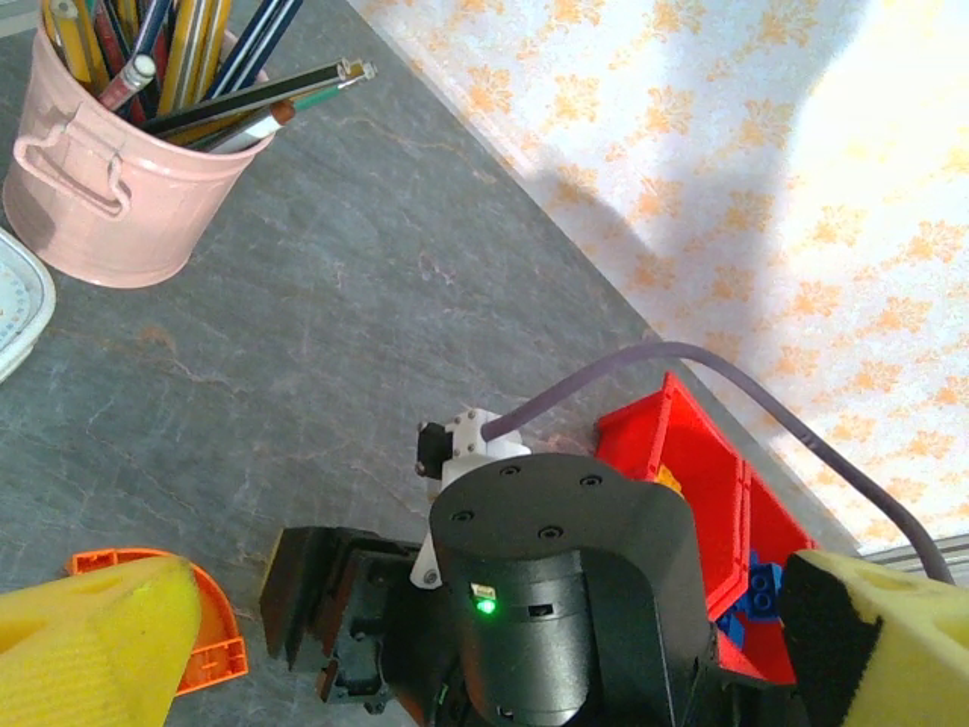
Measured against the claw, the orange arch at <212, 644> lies left.
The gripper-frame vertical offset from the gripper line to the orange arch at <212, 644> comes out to 6 inches down.
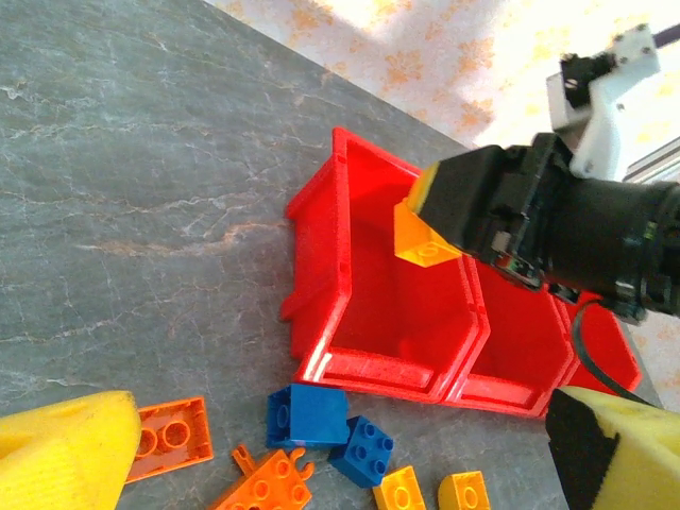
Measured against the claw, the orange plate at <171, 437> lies left.
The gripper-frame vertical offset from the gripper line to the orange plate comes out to 4 inches down.
